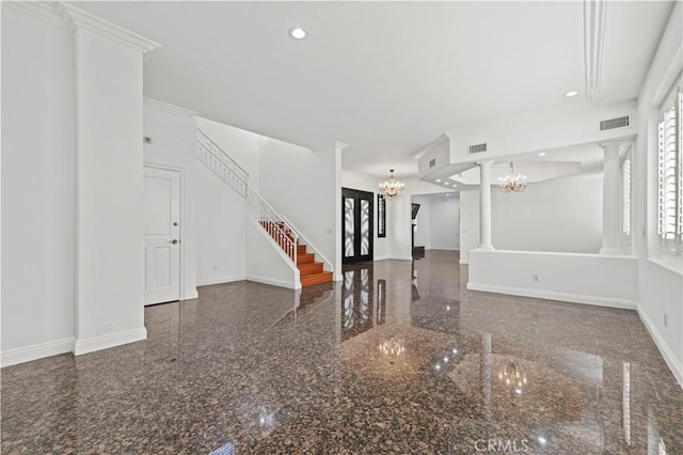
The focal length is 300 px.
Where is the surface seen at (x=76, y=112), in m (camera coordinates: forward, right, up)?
(2.92, -2.57, 1.11)

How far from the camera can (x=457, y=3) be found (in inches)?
101

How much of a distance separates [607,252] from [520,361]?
3.34 metres

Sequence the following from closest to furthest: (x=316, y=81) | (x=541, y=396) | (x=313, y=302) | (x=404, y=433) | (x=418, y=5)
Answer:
(x=404, y=433) → (x=541, y=396) → (x=418, y=5) → (x=316, y=81) → (x=313, y=302)

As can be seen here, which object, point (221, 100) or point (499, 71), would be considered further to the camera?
point (221, 100)

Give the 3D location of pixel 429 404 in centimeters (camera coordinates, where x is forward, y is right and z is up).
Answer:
(206, 60, -121)

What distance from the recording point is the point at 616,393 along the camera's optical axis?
221 centimetres

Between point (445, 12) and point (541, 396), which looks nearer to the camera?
point (541, 396)

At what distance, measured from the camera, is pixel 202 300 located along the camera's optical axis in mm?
5066

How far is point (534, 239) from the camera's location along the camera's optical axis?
32.0ft

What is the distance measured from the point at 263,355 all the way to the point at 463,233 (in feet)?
30.5

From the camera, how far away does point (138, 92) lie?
10.6 feet

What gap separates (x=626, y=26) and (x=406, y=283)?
203 inches

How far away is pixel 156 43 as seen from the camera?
10.5 feet

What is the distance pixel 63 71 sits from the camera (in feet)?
9.78

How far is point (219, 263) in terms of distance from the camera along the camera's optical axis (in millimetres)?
6641

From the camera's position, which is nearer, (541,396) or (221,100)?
(541,396)

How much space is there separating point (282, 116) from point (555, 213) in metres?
8.94

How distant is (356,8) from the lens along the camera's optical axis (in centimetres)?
264

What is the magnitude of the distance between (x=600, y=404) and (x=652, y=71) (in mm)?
3516

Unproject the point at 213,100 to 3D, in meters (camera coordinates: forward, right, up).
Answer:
(4.55, -1.93, 1.91)

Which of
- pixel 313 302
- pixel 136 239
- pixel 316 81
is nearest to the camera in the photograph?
pixel 136 239

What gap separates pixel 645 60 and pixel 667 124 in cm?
79
